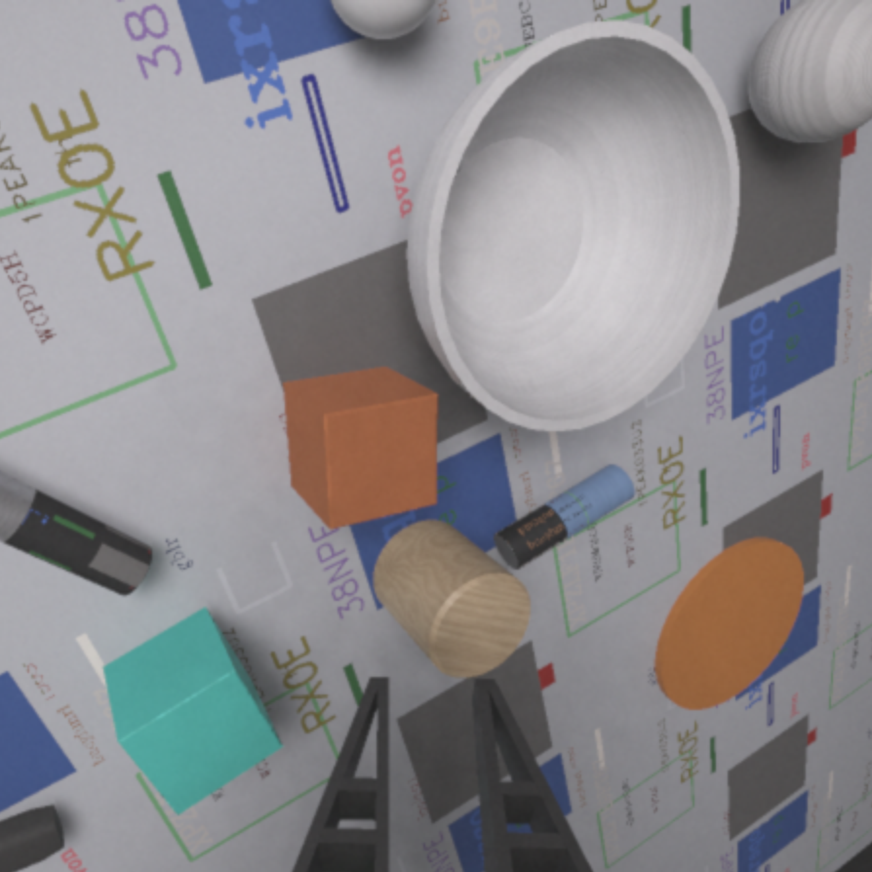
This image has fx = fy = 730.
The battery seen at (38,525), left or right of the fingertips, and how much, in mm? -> Seen from the wrist camera, the battery seen at (38,525) is offset from the fingertips by 89 mm left.
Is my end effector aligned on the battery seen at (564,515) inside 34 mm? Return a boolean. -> false
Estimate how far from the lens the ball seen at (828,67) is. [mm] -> In camera coordinates, the ball seen at (828,67) has a depth of 196 mm.
